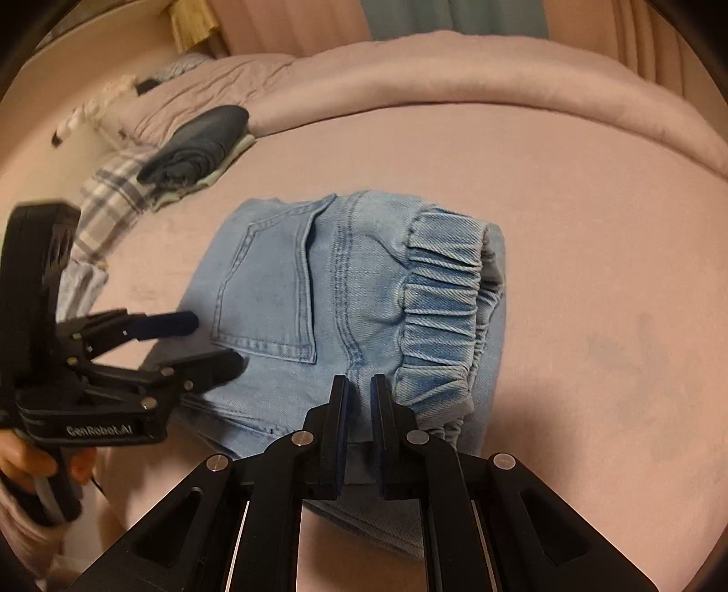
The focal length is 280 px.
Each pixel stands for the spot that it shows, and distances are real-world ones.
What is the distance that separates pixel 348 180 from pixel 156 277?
0.26 metres

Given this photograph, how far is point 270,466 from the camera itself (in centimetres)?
6.2

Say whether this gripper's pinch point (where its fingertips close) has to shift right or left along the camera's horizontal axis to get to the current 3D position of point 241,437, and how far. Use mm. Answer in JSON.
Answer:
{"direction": "left", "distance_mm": 64}

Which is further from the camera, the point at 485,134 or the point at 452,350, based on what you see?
the point at 485,134

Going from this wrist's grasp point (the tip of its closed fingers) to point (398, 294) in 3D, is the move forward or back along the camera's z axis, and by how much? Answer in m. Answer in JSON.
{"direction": "back", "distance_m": 0.022}

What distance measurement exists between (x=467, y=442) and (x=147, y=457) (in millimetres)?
202

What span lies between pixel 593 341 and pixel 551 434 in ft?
0.18

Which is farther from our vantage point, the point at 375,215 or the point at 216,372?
the point at 216,372

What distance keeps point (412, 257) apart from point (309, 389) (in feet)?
0.25

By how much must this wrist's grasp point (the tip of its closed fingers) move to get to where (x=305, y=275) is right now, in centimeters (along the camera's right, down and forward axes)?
(-2.8, -5.5, 0.6)

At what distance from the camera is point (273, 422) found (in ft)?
0.41

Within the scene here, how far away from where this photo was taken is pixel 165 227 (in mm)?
377

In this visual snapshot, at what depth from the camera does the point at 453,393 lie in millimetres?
93

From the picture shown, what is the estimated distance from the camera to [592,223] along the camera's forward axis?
0.474 ft

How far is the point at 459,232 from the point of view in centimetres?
9.6

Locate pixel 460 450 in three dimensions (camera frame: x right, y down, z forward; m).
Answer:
(0.042, 0.058, 0.102)

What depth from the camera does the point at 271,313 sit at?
145mm

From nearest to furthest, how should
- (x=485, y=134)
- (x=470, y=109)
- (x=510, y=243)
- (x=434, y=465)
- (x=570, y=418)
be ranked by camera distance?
(x=434, y=465)
(x=570, y=418)
(x=510, y=243)
(x=485, y=134)
(x=470, y=109)

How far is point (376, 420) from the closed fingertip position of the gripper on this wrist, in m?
0.04

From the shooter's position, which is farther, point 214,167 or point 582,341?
point 214,167

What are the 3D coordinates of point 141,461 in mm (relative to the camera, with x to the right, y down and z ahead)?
(-155, 106, 130)

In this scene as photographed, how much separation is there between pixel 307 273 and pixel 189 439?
0.13 metres

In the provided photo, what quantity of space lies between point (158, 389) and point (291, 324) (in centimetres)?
7.6

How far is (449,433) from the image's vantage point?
98 mm

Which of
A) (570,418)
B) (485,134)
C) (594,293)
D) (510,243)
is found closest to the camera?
(570,418)

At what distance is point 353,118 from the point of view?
0.40 m

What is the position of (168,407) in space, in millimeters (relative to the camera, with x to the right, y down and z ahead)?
(-89, 44, 102)
